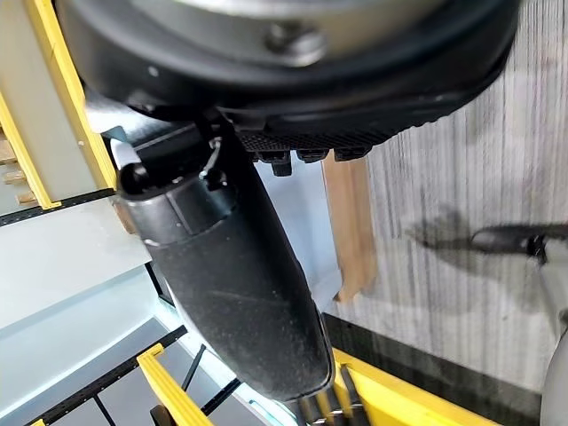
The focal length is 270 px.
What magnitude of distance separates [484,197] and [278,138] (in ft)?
2.120

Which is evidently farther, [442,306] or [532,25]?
[442,306]

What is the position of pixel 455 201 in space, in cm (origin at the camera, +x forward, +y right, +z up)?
(59.9, 38.1, 4.8)

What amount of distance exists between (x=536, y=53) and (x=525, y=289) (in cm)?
44.9

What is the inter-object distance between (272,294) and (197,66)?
5.1 centimetres

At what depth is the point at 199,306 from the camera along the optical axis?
0.066m

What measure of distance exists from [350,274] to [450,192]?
307 millimetres

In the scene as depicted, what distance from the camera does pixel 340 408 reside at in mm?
279

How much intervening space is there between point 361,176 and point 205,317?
0.707 metres

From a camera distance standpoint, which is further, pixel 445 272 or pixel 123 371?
pixel 123 371

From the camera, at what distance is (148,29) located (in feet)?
0.137

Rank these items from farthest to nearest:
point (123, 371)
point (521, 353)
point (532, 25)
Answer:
point (123, 371)
point (521, 353)
point (532, 25)

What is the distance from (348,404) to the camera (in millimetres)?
276

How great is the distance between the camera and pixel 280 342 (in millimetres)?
75

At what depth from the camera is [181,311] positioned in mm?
70

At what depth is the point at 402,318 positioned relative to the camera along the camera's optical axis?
0.809m

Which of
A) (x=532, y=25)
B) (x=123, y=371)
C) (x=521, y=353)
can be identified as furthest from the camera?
(x=123, y=371)

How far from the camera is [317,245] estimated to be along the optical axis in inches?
23.80

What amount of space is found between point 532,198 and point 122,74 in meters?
0.681

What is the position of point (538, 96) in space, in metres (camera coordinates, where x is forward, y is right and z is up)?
(0.460, 0.439, 0.221)

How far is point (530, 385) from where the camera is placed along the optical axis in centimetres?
62.2

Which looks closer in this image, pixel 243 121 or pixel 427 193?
pixel 243 121

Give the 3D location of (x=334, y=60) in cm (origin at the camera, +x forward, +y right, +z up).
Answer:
(4.5, 0.8, 2.7)
